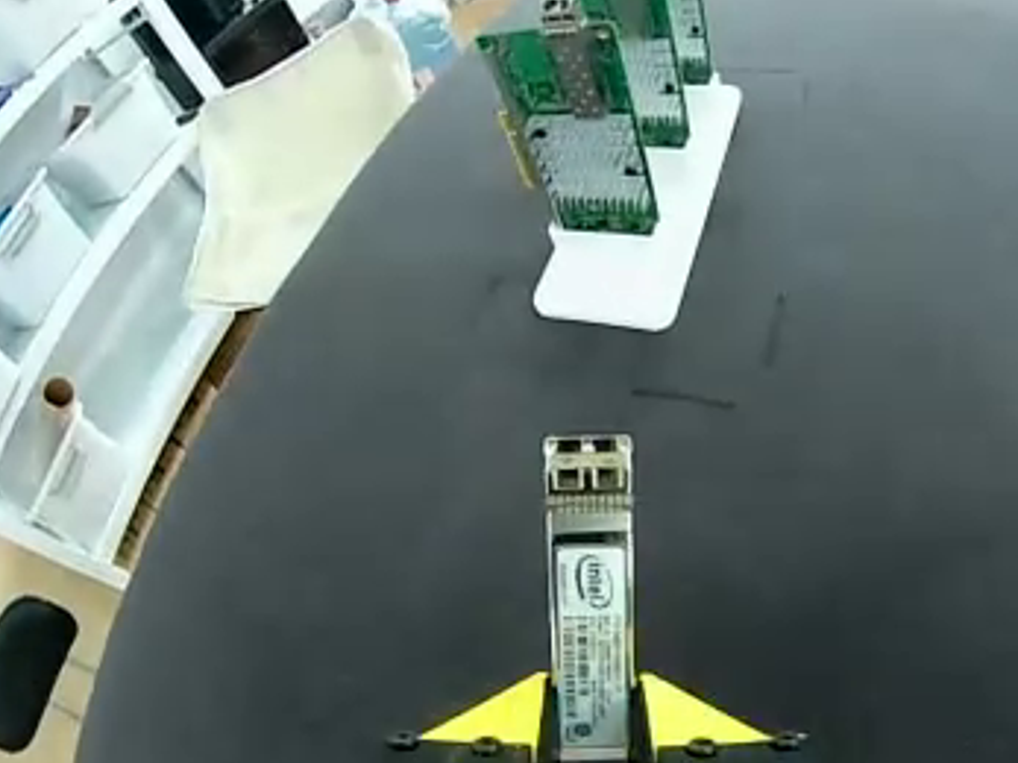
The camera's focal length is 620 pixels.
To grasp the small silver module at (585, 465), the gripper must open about 1.4 centimetres.
